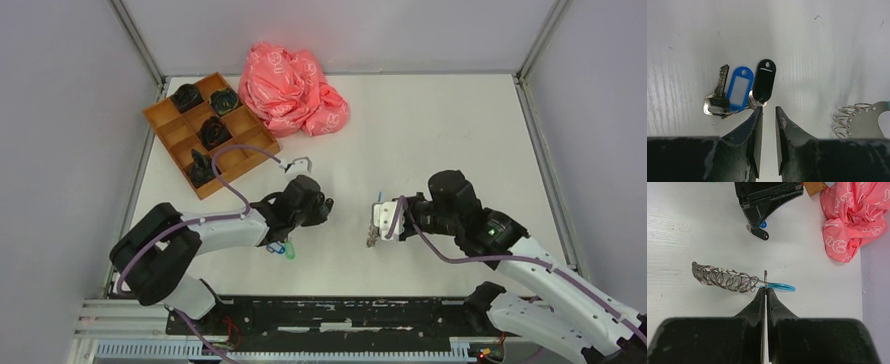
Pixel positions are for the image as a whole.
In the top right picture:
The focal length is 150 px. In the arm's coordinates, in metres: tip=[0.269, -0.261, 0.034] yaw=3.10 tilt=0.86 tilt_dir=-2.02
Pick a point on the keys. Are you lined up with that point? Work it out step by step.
Keys: at (740, 93)
Spot straight below the gripper: (760, 105)
Offset right in the picture ≈ -0.023 m
Offset up in the picture ≈ 0.016 m
Picture right, in the arm's axes = (cos(yaw), sin(yaw)) = (cos(3.10), sin(3.10)) = (-0.999, 0.042)
Picture up, in the arm's axes = (-sin(yaw), cos(yaw)) = (-0.042, -0.999)
Move = offset right × picture right + offset up × picture up = -0.023 × (-0.999, 0.042) + 0.016 × (-0.042, -0.999) = (0.022, -0.017) m
New position = tip + move = (0.269, -0.261) + (0.022, -0.017) = (0.291, -0.278) m
Length of the move = √(0.022² + (-0.017)²) = 0.028 m
Lined up (within 0.02 m)? 0.028 ≥ 0.02, so no
